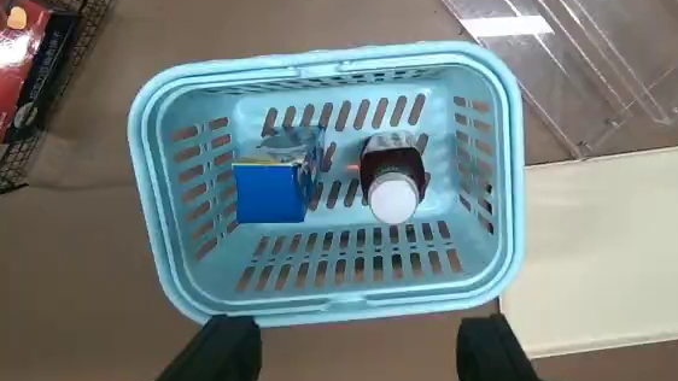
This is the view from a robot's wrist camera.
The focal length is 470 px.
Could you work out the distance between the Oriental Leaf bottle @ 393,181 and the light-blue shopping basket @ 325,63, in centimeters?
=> Just about 11.0 centimeters.
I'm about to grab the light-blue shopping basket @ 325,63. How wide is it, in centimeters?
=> My estimate is 32.1 centimeters.
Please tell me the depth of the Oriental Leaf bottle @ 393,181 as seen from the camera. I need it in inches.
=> 14.5 inches.
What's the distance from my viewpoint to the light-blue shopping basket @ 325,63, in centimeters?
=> Approximately 37.4 centimeters.
